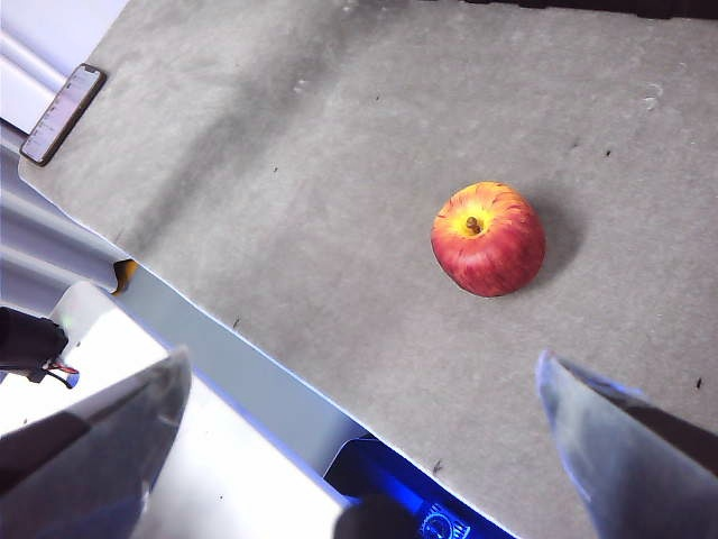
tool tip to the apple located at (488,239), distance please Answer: 19.5cm
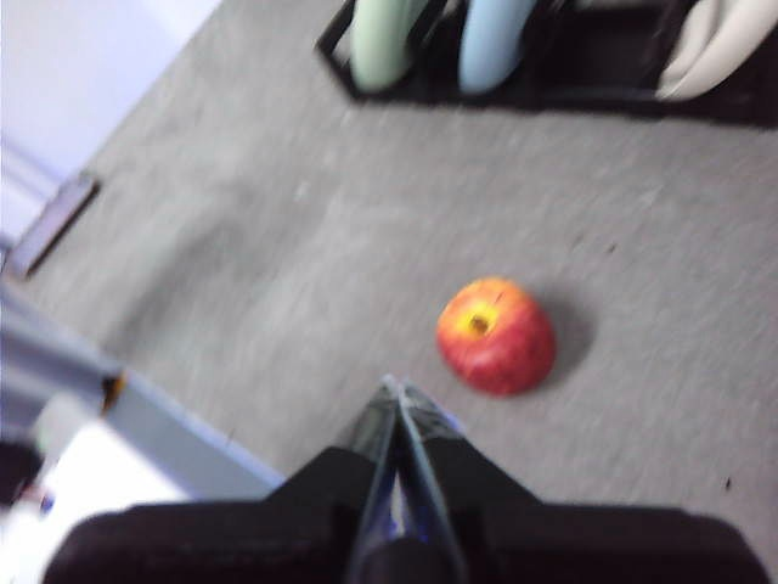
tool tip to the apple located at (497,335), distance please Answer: 19.7cm
